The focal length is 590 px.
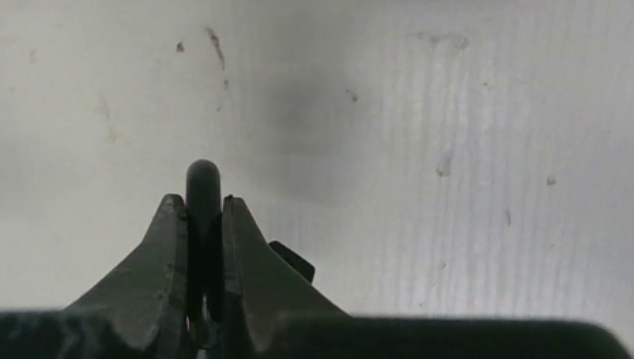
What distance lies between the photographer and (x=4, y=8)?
0.240 meters

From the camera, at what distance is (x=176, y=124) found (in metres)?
0.249

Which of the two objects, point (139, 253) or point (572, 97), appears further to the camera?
point (572, 97)

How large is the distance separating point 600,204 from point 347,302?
110mm

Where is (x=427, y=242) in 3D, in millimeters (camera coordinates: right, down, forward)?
(43, 25, 249)

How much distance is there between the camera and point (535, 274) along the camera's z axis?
0.243 meters

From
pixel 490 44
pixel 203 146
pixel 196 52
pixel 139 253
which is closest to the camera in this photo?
pixel 139 253

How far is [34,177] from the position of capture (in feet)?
0.949

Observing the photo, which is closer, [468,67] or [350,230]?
[468,67]

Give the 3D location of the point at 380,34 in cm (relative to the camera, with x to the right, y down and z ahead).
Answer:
(2.1, -5.1, 20.8)

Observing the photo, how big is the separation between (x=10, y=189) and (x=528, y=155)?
9.97 inches

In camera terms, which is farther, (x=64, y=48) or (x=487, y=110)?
(x=64, y=48)

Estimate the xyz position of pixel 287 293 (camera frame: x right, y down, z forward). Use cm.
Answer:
(-0.5, 1.6, 8.7)

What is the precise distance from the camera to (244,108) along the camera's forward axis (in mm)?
236

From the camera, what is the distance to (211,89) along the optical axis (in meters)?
0.236

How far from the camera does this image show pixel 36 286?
0.337 m

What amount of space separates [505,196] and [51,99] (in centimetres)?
20.0

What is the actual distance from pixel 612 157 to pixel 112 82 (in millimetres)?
192

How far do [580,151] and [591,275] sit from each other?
0.052 m

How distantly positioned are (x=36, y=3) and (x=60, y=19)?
0.044ft

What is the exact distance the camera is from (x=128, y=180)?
0.898 feet

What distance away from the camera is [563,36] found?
0.639 feet

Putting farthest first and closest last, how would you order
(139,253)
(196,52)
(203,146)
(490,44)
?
(203,146)
(196,52)
(490,44)
(139,253)
